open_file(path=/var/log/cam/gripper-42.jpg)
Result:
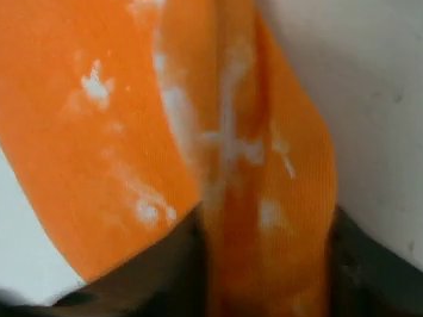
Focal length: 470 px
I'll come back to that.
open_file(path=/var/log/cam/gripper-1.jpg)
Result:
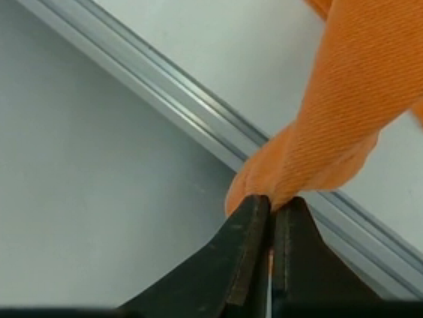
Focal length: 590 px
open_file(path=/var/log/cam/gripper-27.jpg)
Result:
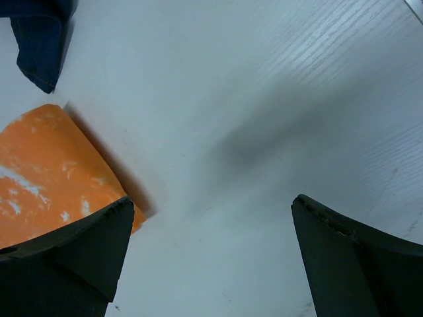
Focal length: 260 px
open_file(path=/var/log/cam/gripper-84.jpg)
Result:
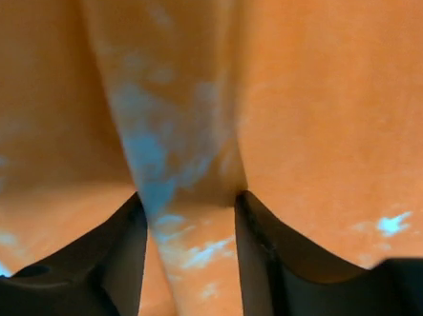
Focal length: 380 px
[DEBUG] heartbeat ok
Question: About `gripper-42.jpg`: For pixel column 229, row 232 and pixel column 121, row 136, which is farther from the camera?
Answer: Pixel column 121, row 136

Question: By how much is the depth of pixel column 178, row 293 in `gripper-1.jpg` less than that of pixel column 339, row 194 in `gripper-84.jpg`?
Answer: 7.7 centimetres

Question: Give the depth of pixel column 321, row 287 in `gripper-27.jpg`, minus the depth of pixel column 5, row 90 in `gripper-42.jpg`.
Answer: -10.3 centimetres

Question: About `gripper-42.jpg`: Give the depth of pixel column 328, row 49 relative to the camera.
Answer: 13.5 centimetres

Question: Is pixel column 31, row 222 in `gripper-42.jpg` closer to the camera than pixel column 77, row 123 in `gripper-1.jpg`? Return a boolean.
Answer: True

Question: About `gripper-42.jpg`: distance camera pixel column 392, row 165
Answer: 13.4 centimetres

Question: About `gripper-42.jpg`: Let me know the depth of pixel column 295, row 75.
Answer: 13.9 centimetres

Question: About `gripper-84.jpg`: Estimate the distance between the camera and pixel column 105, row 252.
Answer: 8.6 centimetres

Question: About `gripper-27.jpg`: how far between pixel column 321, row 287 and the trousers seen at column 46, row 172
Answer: 30.7 centimetres

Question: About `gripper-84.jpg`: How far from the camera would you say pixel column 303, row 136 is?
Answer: 13.7 centimetres

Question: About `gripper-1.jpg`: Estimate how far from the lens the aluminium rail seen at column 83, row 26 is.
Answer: 32.5 centimetres

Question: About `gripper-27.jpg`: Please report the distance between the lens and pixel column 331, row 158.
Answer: 19.9 centimetres

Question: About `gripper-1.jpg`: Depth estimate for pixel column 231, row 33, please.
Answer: 28.1 centimetres

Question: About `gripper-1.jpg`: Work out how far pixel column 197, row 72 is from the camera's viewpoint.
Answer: 30.2 centimetres

